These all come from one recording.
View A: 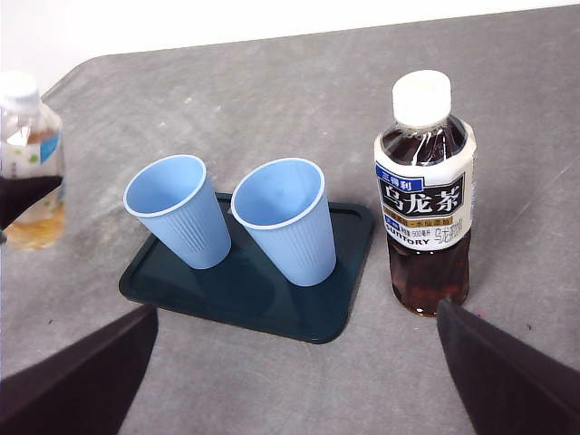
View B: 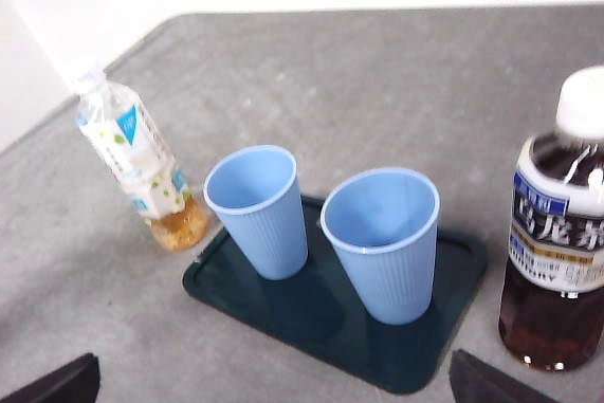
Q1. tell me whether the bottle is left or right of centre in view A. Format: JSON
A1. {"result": "right"}

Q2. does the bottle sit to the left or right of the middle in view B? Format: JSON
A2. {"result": "left"}

